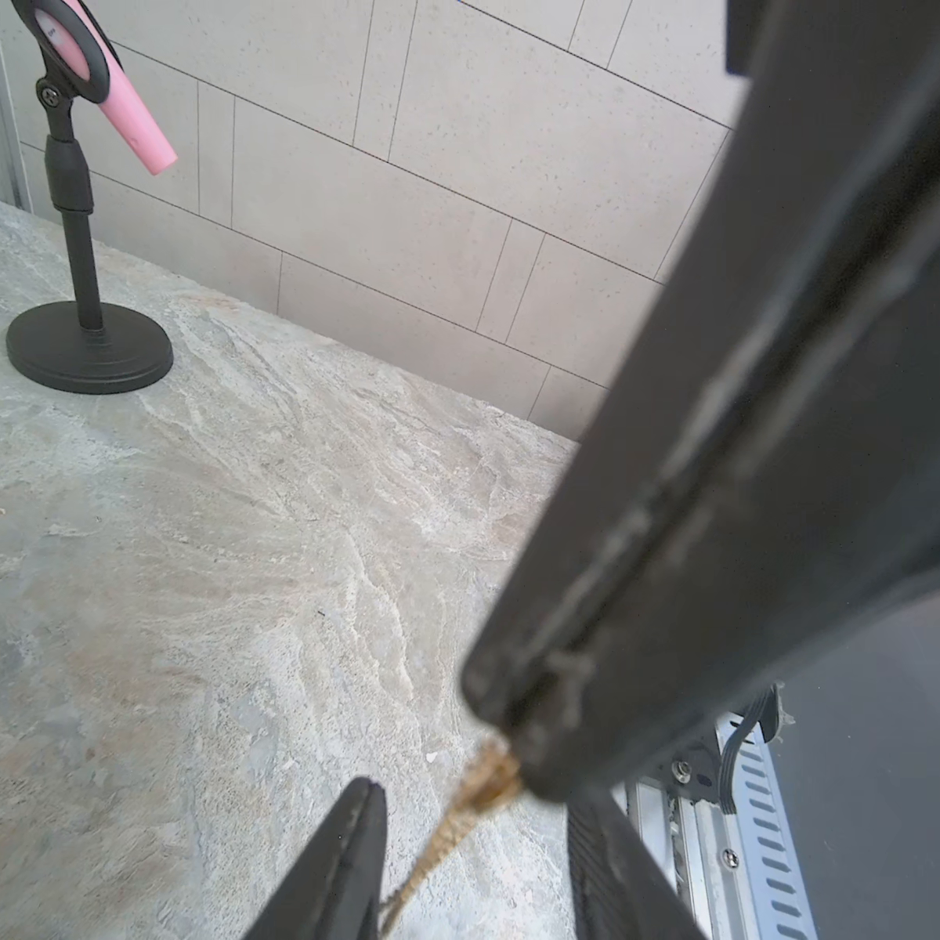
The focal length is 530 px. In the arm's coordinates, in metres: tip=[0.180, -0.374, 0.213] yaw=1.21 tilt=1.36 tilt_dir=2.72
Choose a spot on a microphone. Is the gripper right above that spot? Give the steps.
Microphone: at (70, 56)
Spot straight below the gripper: below the picture
Error right in the picture: about -0.254 m
Error up in the picture: about 0.349 m
Picture right, in the arm's axes = (cos(yaw), sin(yaw)) = (cos(1.21), sin(1.21)) = (0.353, 0.936)
Picture up, in the arm's axes = (-sin(yaw), cos(yaw)) = (-0.936, 0.353)
Move = error right * picture right + error up * picture up = -0.254 * (0.353, 0.936) + 0.349 * (-0.936, 0.353) = (-0.416, -0.115) m
New position = tip + move = (0.180, -0.374) + (-0.416, -0.115) = (-0.236, -0.489) m
Length of the move = sqrt((-0.416)^2 + (-0.115)^2) = 0.432 m
Lined up (within 0.02 m)? 0.432 >= 0.02, so no
